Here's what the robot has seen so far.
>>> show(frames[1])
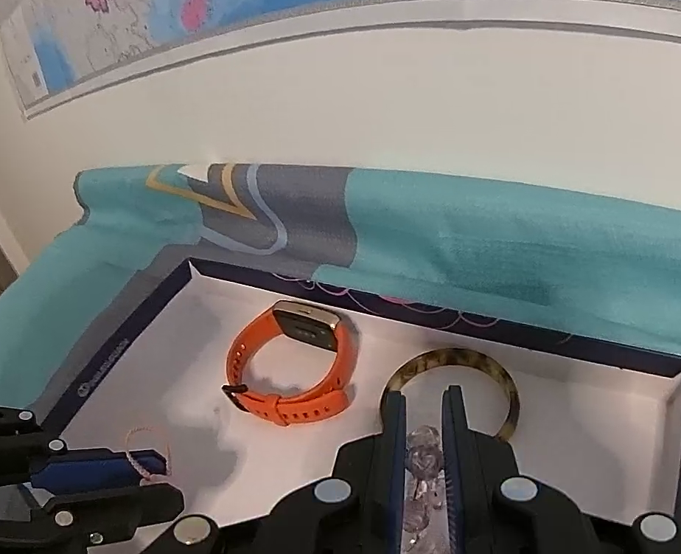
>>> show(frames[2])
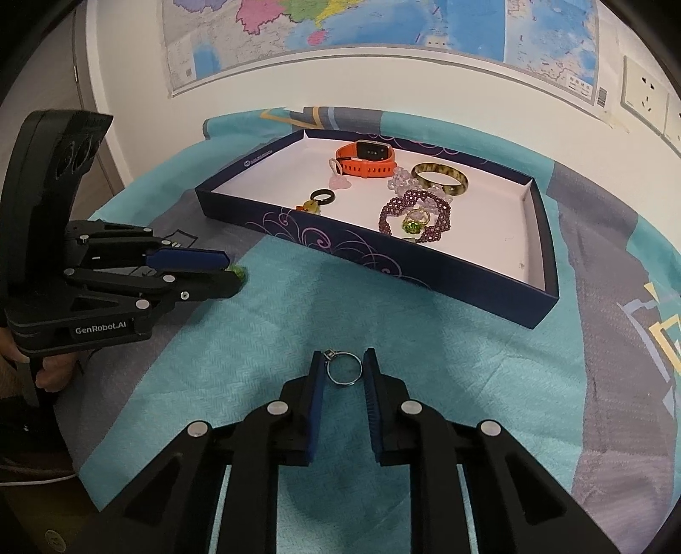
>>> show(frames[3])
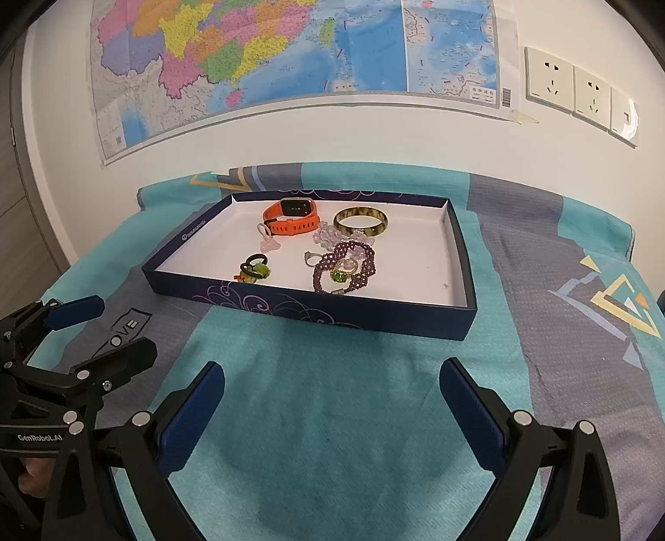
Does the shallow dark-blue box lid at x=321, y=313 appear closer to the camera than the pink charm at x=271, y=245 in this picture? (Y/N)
Y
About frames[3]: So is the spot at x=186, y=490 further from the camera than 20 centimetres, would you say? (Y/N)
N
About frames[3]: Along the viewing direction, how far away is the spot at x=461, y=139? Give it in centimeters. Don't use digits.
thirty-two centimetres
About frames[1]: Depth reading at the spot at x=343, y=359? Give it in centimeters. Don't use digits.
twenty-one centimetres
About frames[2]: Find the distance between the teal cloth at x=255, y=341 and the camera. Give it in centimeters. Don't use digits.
fourteen centimetres
